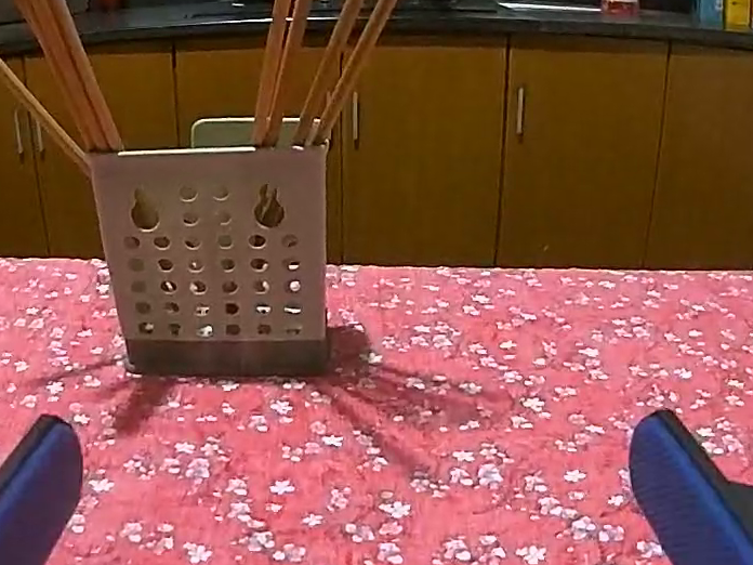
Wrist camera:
> The perforated utensil holder located at (212, 237) should sit in the middle of the final image. Adding canvas is not allowed, only trimming: which side, left or right?
Right.
> To centre the perforated utensil holder located at (212, 237) in a zoomed-in view, which direction should the view window pan, left or right?
Left.
